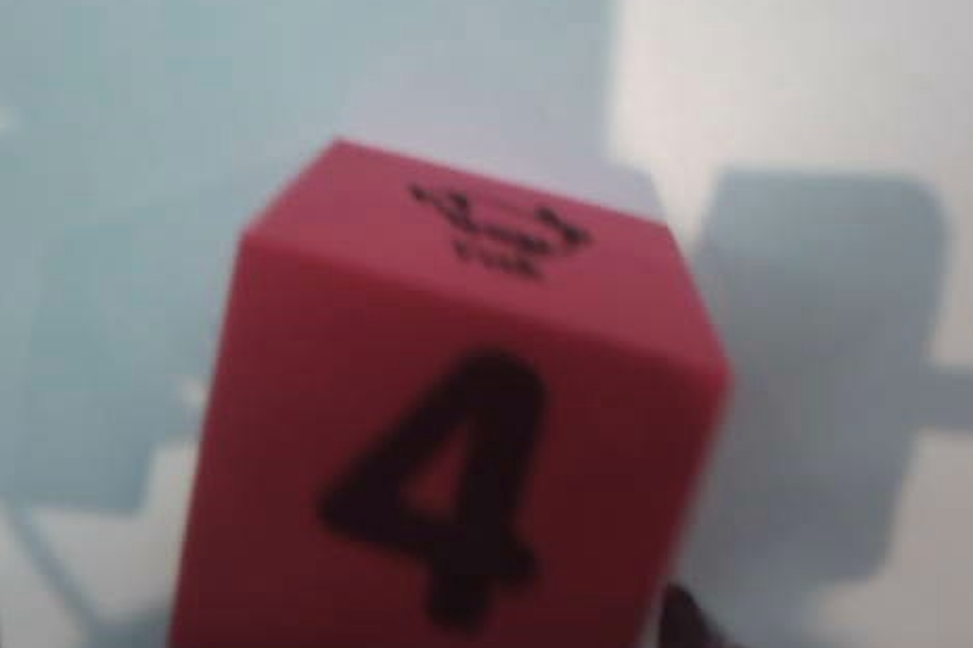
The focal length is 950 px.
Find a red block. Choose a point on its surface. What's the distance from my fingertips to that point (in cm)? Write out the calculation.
Where the fingertips would meet: at (322, 607), depth ≈ 9.6 cm
Red block: at (471, 381), depth ≈ 9.8 cm
Ahead = object depth − fingertip depth = 9.8 − 9.6 = 0.2 cm
Right of the fingertips ≈ 1.5 cm
Down from the fingertips ≈ -2.2 cm
Distance = √(ahead² + right² + down²) = √(0.2² + 1.5² + (-2.2)²) = 2.7 cm
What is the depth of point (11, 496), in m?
0.170
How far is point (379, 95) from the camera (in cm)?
14.3
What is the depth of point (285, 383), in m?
0.102
